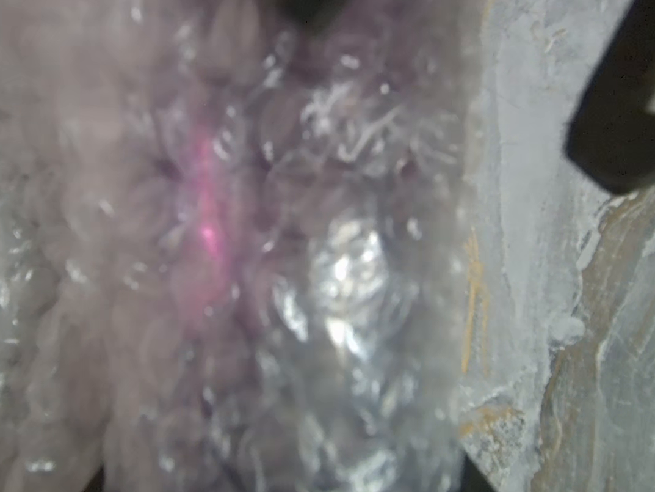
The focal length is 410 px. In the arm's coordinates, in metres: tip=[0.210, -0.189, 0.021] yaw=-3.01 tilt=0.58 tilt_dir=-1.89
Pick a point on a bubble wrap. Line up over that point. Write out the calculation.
Bubble wrap: at (3, 145)
Going straight down, the gripper lands at: (273, 399)
Gap right in the image: about -0.061 m
Gap up in the image: about 0.058 m
Image right, in the arm's axes = (cos(yaw), sin(yaw)) = (cos(-3.01), sin(-3.01)) = (-0.991, -0.131)
Image up, in the arm's axes = (-sin(yaw), cos(yaw)) = (0.131, -0.991)
Move = gap right * image right + gap up * image up = -0.061 * (-0.991, -0.131) + 0.058 * (0.131, -0.991) = (0.068, -0.049) m
Goal = tip + move = (0.210, -0.189) + (0.068, -0.049) = (0.278, -0.238) m
Length of the move = sqrt(0.068^2 + (-0.049)^2) = 0.084 m
Lined up before moving (within 0.02 m)? 0.084 >= 0.02, so no
